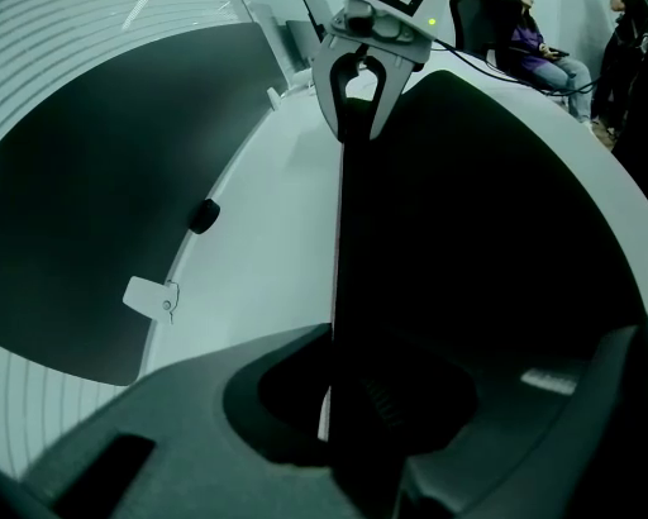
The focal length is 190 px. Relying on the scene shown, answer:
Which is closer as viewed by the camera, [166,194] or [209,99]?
[166,194]

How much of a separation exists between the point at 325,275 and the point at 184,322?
0.17 metres

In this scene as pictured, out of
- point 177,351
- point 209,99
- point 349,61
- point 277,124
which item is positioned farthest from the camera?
point 277,124

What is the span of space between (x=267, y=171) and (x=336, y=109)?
0.14 meters

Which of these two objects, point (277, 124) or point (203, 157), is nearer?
point (203, 157)

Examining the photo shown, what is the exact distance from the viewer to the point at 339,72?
5.47 inches

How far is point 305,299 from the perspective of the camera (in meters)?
0.15

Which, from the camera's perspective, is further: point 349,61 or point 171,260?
point 171,260

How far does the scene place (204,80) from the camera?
0.691 feet

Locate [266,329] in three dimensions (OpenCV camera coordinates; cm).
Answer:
(-4.5, 5.6, 14.6)

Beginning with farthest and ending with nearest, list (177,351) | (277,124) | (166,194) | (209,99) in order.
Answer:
(277,124) > (209,99) > (166,194) > (177,351)

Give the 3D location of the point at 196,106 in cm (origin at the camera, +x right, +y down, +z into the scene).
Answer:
(-20.5, -22.9, 21.3)

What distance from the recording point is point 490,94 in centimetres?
17.1

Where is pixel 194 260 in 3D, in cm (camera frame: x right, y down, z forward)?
(-16.5, 0.5, 22.2)

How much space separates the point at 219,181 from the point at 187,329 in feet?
0.75

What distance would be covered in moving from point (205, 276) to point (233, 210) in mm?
94

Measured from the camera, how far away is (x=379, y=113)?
0.504ft

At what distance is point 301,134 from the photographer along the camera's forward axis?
0.28 m

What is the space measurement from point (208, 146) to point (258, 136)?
134 mm

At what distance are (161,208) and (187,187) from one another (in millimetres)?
51

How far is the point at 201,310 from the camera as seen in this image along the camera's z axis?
180mm

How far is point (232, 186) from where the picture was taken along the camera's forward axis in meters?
0.27

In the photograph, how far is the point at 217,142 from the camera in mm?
264
